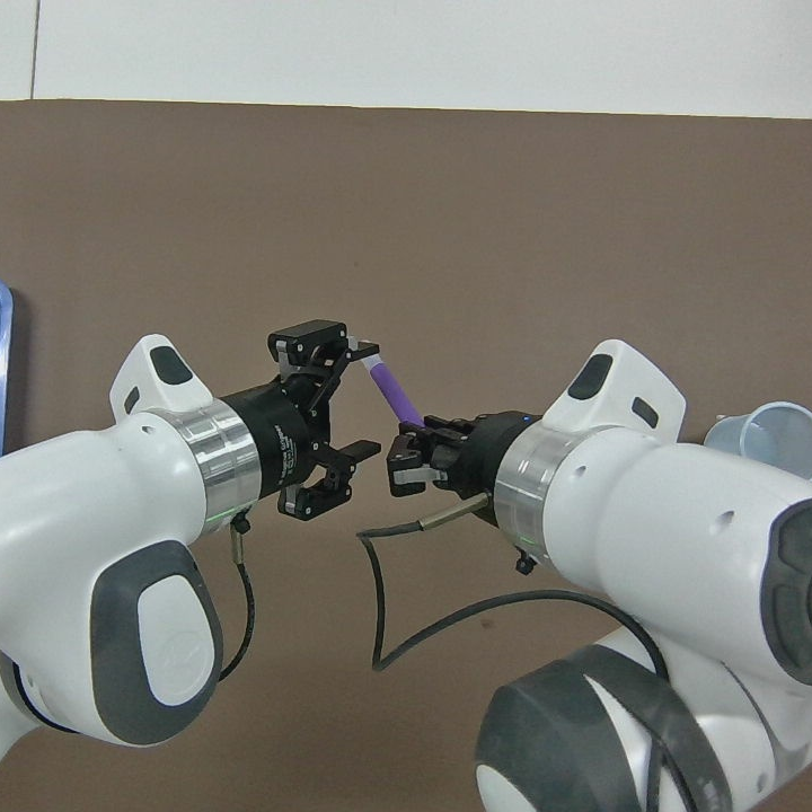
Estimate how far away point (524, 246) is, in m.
0.919
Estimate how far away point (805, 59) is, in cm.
95.0
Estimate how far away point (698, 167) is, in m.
0.930
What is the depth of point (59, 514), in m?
0.393
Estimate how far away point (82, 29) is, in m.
0.945
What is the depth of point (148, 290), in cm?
89.8
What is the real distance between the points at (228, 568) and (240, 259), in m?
0.356
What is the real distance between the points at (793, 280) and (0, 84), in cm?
97.3
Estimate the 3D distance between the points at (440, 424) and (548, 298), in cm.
37.1
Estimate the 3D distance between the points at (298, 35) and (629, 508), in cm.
80.5
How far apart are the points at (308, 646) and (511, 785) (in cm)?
53.2
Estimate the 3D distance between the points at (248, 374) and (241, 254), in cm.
14.6
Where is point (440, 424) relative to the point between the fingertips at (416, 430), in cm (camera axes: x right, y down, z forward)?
1.6, -0.5, -2.6
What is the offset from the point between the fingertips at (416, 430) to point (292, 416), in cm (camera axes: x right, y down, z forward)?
-9.3, -1.2, -9.1
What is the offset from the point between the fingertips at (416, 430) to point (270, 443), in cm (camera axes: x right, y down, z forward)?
-10.6, 0.5, -11.3
